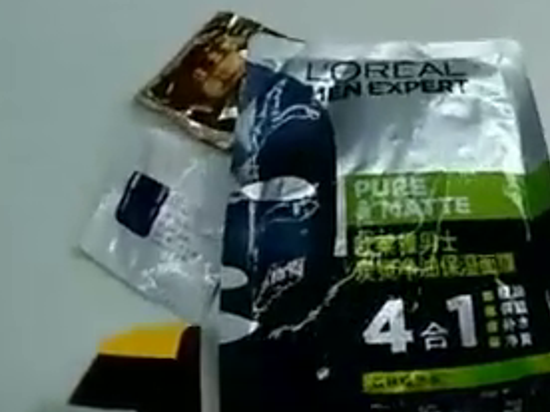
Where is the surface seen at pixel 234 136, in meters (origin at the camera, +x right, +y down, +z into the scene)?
(-0.016, -0.026, 0.162)

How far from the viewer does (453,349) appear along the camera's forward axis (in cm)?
11.2

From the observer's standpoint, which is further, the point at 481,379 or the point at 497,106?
the point at 497,106

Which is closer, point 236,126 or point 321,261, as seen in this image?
point 321,261

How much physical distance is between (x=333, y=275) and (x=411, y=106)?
7.0cm

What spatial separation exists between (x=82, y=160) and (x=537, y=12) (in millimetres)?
226

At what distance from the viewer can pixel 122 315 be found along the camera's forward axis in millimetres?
149

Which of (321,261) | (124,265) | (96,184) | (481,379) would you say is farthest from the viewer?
(96,184)

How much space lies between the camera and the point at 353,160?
0.475 feet

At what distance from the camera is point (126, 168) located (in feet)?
0.567

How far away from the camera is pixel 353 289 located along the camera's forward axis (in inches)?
5.04

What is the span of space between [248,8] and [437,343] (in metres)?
0.172

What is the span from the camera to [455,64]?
151 mm

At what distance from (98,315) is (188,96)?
0.319 ft

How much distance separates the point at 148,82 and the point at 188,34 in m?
0.032

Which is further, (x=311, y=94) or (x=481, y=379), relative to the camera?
(x=311, y=94)

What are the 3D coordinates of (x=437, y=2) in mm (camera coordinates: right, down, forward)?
(72, -95, 169)

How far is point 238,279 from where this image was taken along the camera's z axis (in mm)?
139

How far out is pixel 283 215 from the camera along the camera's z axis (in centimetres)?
14.3

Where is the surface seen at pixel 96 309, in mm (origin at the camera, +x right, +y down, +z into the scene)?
(-73, 42, 153)

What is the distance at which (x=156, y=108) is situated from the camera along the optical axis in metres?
0.180

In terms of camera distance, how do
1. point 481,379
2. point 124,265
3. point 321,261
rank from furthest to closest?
1. point 124,265
2. point 321,261
3. point 481,379

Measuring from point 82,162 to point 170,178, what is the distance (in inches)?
2.13
